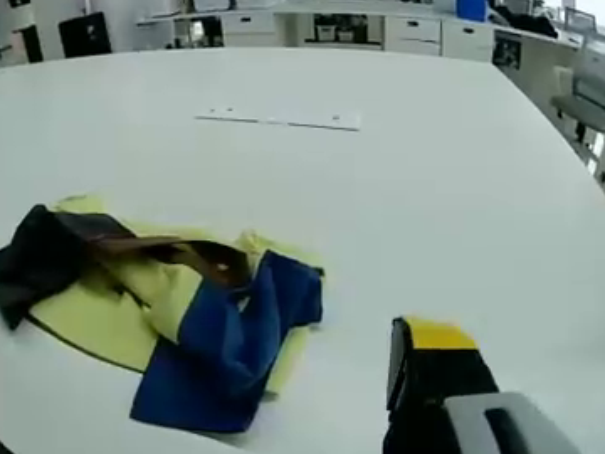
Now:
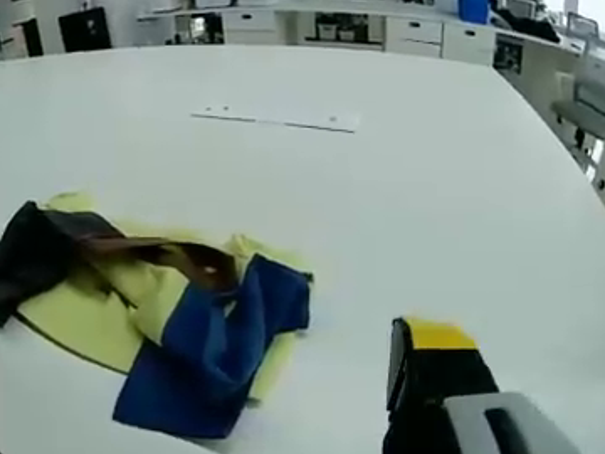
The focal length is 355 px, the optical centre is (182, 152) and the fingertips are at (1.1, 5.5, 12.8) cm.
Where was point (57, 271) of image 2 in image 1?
[69, 273]
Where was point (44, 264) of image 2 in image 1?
[55, 266]
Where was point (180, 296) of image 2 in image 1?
[194, 294]
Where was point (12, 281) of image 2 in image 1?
[23, 284]
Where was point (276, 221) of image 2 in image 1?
[282, 219]
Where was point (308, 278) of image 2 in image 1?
[319, 272]
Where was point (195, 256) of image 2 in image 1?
[207, 253]
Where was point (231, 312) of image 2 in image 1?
[245, 307]
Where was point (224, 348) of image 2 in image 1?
[241, 343]
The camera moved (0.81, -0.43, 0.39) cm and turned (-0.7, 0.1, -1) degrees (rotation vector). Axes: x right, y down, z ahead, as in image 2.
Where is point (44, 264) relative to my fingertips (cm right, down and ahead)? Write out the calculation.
In image 1: (55, 266)
Lens distortion: too large to triangulate
Depth by eye ≈ 32.3 cm
Right of the camera ≈ -13.7 cm
Down from the camera ≈ 11.2 cm
From the fingertips = (right, down, depth) - fingertips = (-13.7, 11.2, 32.3) - (1.1, 5.5, 12.8) = (-14.8, 5.7, 19.5) cm
Between the fingers? no
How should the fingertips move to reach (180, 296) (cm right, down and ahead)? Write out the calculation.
In image 1: (194, 294)
Lens distortion: small
Without the rotation = (194, 294) rotated by (0.7, -0.1, 1) degrees = (191, 289)
Disparity in x = 191 - 180 = 11 px
Pixels from centre = 191 - 182 = 9 px
Depth = (focal length * move right - pixels from centre * move ahead) / disparity = (355 * 0.81 - 9 * 0.39) / 11 = (287.55 - 3.51) / 11 = 284.04 / 11 = 25.8 cm
Right of the camera ≈ -0.1 cm
Down from the camera ≈ 11.1 cm
From the fingertips = (right, down, depth) - fingertips = (-0.1, 11.1, 25.8) - (1.1, 5.5, 12.8) = (-1.2, 5.6, 13.0) cm
Between the fingers? no
